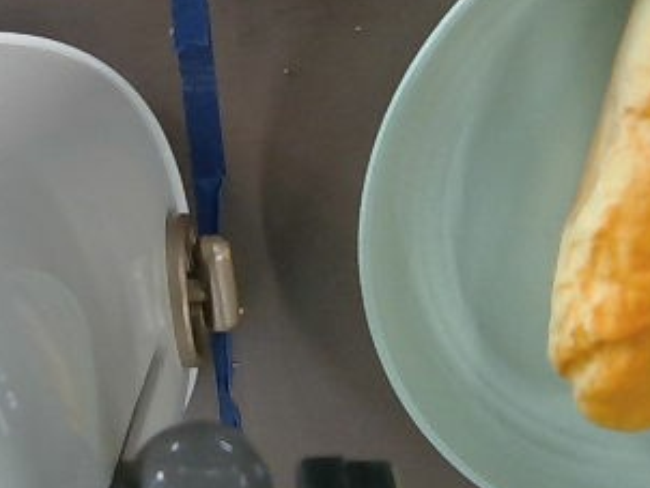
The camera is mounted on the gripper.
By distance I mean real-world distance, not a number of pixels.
the point at [166, 3] to the point at [362, 175] straight line: 75 millimetres.
the point at [190, 241] to the point at [156, 162] straight line: 24 millimetres.
the point at [143, 452] to the point at [468, 329] straight line: 155 millimetres.
depth at the point at [362, 175]: 293 millimetres.
the point at [156, 162] range from camera: 260 millimetres.
the point at [143, 452] depth from viewpoint: 168 millimetres.
camera range to the point at [190, 241]: 253 millimetres.
sensor-to-point at [149, 192] distance: 244 millimetres.
